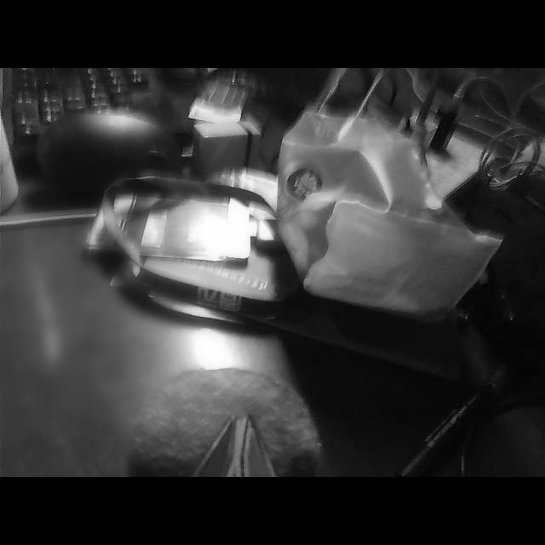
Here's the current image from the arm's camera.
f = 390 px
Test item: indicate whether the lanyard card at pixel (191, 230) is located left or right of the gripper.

Left

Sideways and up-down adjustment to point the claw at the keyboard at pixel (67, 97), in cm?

Left 18.4 centimeters and up 3.3 centimeters

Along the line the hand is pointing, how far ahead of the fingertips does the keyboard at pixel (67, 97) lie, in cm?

Roughly 31.0 centimeters

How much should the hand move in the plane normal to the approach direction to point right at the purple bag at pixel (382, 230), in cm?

Right 5.8 centimeters and up 0.0 centimeters

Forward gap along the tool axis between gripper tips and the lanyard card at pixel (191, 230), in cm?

Roughly 18.4 centimeters

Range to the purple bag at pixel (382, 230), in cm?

Roughly 18.8 centimeters

